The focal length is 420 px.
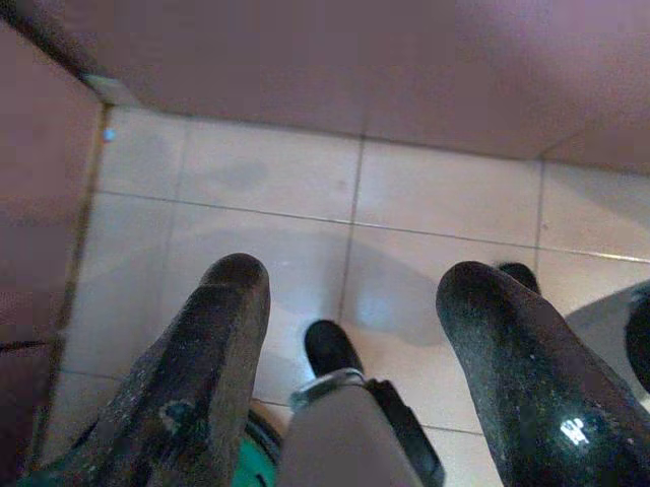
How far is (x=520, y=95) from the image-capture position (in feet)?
1.447

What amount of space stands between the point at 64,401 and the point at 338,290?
452 millimetres

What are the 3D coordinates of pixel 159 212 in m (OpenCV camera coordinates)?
(-0.262, -0.048, 0.653)

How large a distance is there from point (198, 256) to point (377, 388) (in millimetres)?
441

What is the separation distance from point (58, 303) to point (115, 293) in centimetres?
7.6

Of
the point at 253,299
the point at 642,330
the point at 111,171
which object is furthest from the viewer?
the point at 111,171

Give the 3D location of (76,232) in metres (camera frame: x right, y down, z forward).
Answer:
(-0.374, -0.015, 0.618)

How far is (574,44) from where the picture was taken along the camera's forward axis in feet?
1.139

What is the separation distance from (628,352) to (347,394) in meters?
0.224

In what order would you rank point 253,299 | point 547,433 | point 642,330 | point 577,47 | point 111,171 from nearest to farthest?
point 547,433, point 253,299, point 642,330, point 577,47, point 111,171

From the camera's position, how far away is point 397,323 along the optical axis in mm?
622

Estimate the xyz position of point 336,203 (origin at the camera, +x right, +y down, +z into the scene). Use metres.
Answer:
(0.018, -0.061, 0.642)

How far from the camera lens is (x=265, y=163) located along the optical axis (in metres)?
0.652

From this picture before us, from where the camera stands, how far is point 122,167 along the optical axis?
662mm

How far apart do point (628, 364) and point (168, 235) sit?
0.596 meters

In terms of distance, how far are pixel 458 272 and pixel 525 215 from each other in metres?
0.598

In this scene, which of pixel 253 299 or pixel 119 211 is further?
pixel 119 211

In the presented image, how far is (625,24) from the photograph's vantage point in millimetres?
319

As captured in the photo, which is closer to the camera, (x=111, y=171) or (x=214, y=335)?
(x=214, y=335)

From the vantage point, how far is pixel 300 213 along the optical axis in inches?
25.31

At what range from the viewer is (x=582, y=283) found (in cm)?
62.1

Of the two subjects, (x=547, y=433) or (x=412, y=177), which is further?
(x=412, y=177)

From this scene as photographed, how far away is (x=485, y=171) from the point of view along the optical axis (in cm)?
63.3
